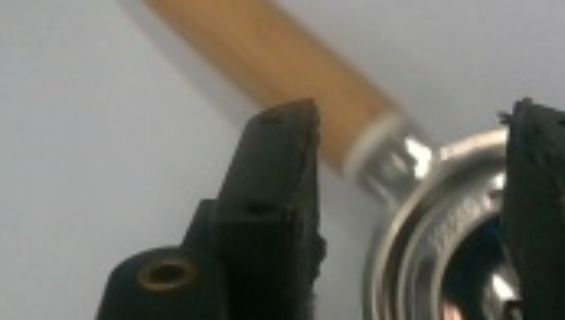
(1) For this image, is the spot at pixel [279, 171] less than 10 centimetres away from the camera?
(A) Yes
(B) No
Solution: A
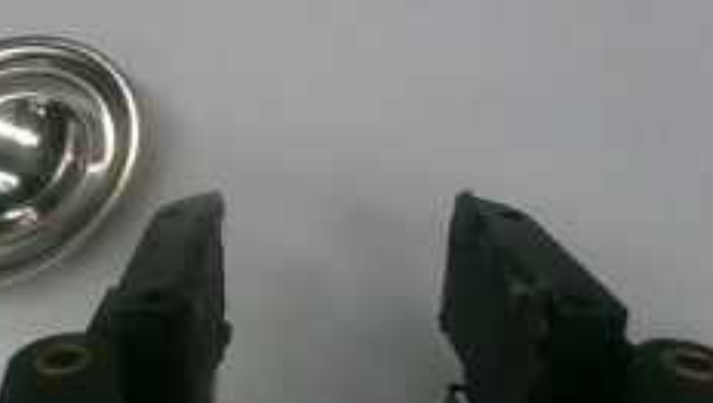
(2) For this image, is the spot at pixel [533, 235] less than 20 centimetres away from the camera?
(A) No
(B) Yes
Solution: B
